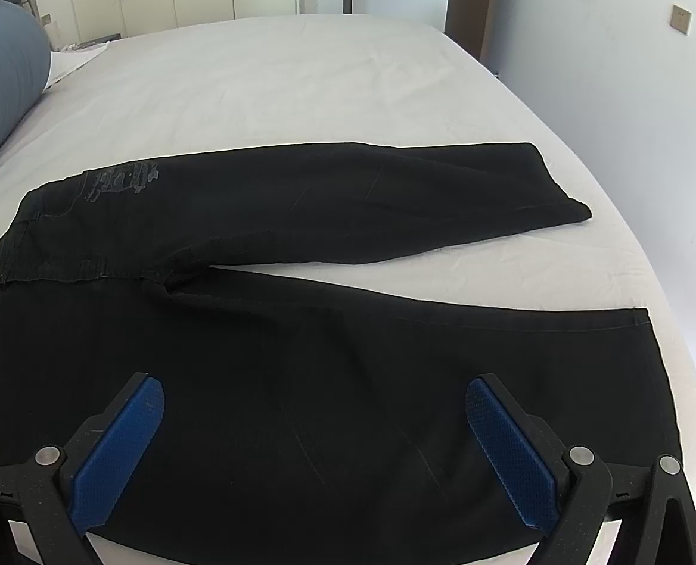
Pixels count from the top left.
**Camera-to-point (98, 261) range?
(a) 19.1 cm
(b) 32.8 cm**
b

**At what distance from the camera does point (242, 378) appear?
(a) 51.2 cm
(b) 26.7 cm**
b

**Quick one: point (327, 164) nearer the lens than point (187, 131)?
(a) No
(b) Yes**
b

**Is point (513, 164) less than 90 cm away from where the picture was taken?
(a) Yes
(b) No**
a

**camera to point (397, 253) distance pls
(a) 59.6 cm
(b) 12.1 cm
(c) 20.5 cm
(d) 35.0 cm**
d

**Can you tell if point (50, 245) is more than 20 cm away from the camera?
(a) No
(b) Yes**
b

